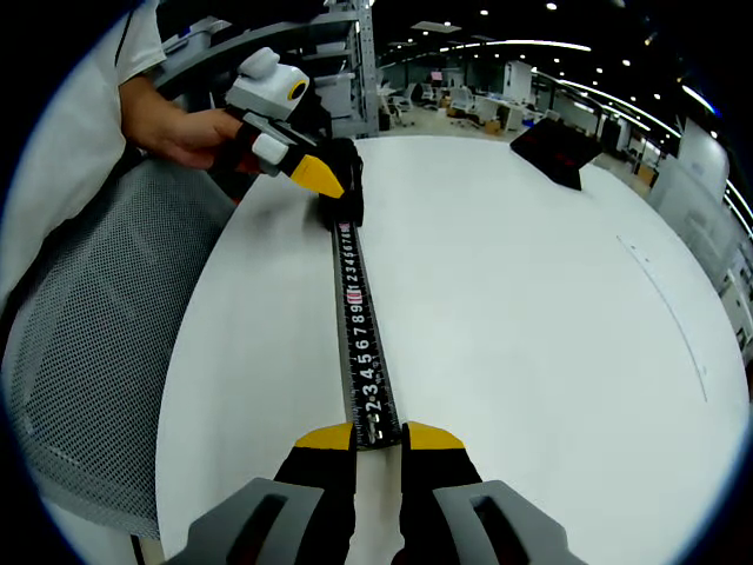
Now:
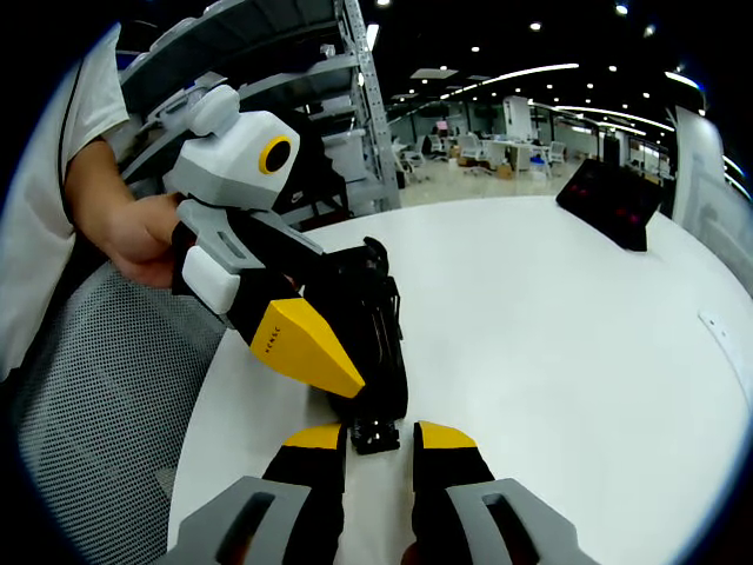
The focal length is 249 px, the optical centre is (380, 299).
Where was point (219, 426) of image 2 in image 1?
[236, 250]
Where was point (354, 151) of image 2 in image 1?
[343, 91]
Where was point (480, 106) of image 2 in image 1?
[480, 63]
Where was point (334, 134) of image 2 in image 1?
[325, 76]
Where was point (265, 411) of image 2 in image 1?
[272, 235]
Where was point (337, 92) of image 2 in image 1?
[333, 39]
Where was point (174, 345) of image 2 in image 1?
[199, 214]
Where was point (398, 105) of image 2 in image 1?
[394, 51]
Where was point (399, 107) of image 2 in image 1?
[395, 54]
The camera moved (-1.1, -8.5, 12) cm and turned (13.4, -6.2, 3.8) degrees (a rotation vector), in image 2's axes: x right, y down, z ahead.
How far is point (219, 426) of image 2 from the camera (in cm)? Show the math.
Match in image 1: (236, 250)
Lens distortion: too large to triangulate
Depth ≈ 14.6 cm
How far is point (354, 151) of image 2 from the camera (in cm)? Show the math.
Match in image 1: (343, 91)
Lens distortion: too large to triangulate
Depth ≈ 97.2 cm
